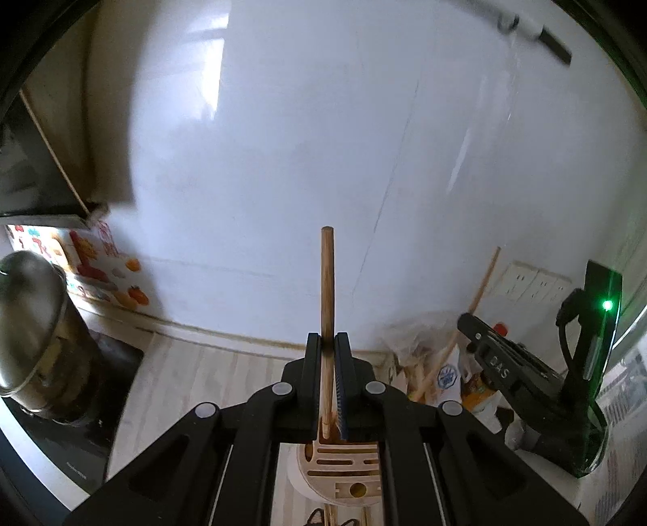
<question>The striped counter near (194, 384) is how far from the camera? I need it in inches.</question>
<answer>Approximately 16.4 inches</answer>
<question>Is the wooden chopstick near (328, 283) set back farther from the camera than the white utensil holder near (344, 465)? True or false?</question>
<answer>False</answer>
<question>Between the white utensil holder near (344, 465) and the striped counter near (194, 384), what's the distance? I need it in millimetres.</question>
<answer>Approximately 352 millimetres</answer>
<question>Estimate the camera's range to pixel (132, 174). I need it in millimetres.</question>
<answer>Approximately 245 millimetres</answer>
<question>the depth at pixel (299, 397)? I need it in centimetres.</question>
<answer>Approximately 7.4 centimetres</answer>
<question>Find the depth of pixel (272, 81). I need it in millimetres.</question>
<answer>Approximately 190 millimetres</answer>
